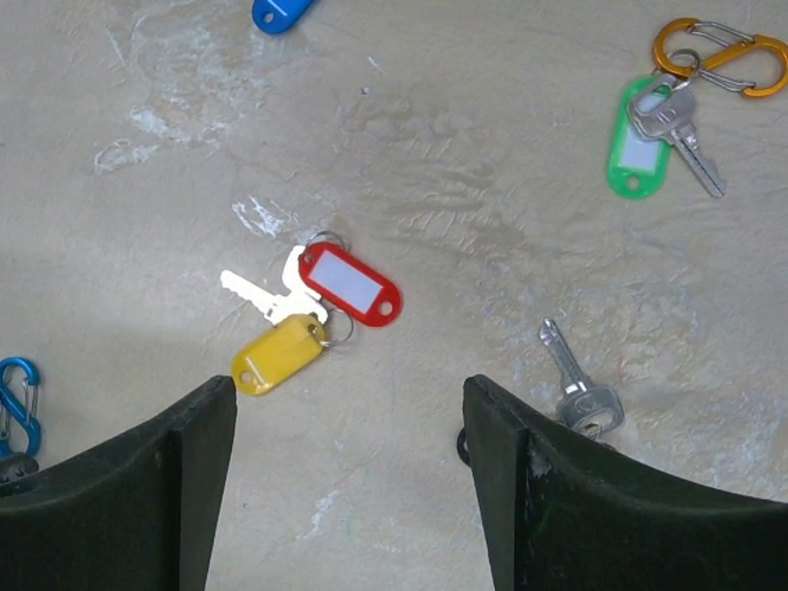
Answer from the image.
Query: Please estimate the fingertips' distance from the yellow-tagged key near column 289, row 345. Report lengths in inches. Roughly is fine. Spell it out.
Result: four inches
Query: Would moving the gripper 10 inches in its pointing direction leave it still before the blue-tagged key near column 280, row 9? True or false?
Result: false
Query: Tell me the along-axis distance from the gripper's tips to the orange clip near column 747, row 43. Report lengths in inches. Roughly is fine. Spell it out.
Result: five inches
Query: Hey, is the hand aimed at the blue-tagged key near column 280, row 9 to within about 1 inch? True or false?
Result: false
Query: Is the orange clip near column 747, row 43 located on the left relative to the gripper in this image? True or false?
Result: false
